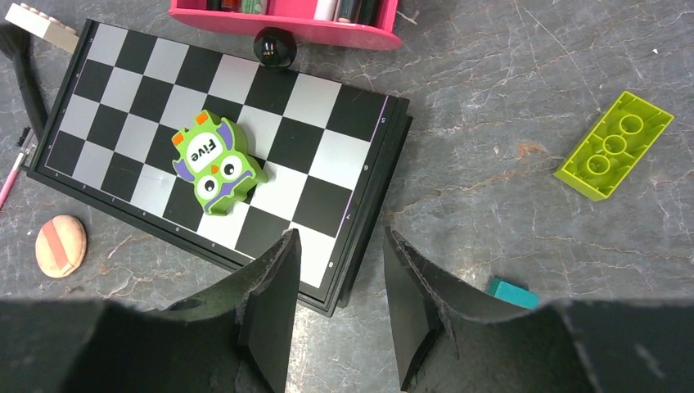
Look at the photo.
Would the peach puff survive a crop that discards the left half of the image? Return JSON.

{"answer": "no"}

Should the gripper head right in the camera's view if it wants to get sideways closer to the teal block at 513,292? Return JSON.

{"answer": "yes"}

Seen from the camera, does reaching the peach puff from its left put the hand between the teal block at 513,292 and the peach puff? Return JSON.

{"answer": "no"}

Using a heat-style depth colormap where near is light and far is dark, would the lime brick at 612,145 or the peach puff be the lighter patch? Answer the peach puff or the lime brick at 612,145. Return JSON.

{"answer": "the lime brick"}

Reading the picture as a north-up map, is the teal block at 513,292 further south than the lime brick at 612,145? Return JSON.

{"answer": "yes"}

